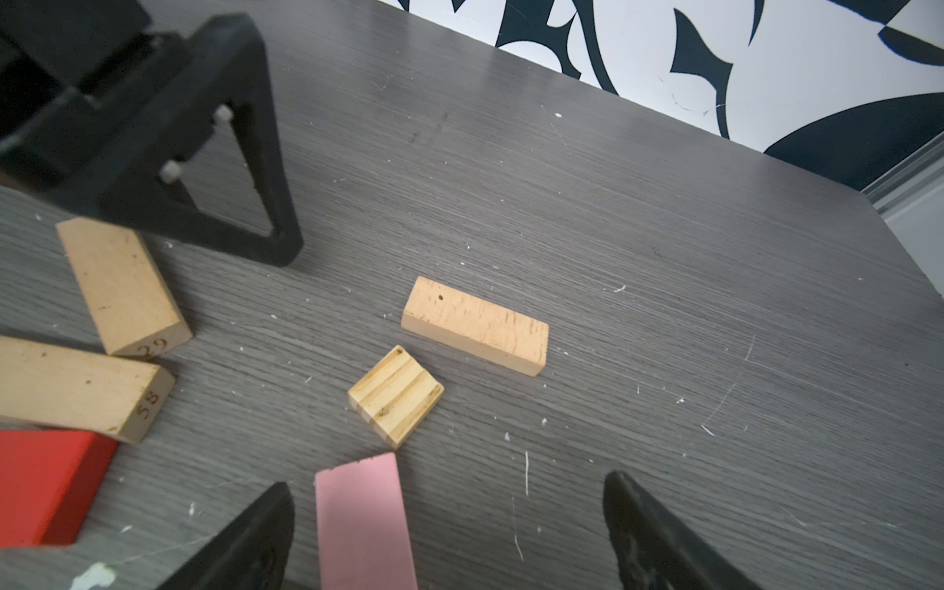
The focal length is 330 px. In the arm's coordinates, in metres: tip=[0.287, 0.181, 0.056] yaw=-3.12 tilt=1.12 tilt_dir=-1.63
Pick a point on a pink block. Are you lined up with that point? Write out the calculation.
Pink block: pixel (365, 551)
Spot straight below the gripper: (429, 507)
Gap right in the image ~ -0.022 m
Gap up in the image ~ -0.014 m
Image right, in the arm's axes = (cos(yaw), sin(yaw)) = (cos(-3.12), sin(-3.12)) = (-1.000, -0.022)
Image up, in the arm's axes = (-sin(yaw), cos(yaw)) = (0.022, -1.000)
Move = gap right * image right + gap up * image up = -0.022 * (-1.000, -0.022) + (-0.014) * (0.022, -1.000) = (0.022, 0.014) m
Goal = tip + move = (0.287, 0.181) + (0.022, 0.014) = (0.309, 0.195) m
Distance to move = sqrt(0.022**2 + 0.014**2) = 0.026 m
Lined up (within 0.02 m)? 0.026 >= 0.02, so no
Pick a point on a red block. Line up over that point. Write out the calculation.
Red block: pixel (60, 461)
Spot straight below the gripper: (429, 507)
Gap right in the image ~ -0.122 m
Gap up in the image ~ 0.010 m
Image right, in the arm's axes = (cos(yaw), sin(yaw)) = (cos(-3.12), sin(-3.12)) = (-1.000, -0.022)
Image up, in the arm's axes = (-sin(yaw), cos(yaw)) = (0.022, -1.000)
Move = gap right * image right + gap up * image up = -0.122 * (-1.000, -0.022) + 0.010 * (0.022, -1.000) = (0.122, -0.007) m
Goal = tip + move = (0.287, 0.181) + (0.122, -0.007) = (0.409, 0.174) m
Distance to move = sqrt(0.122**2 + (-0.007)**2) = 0.122 m
Lined up before moving (within 0.02 m)? 0.122 >= 0.02, so no
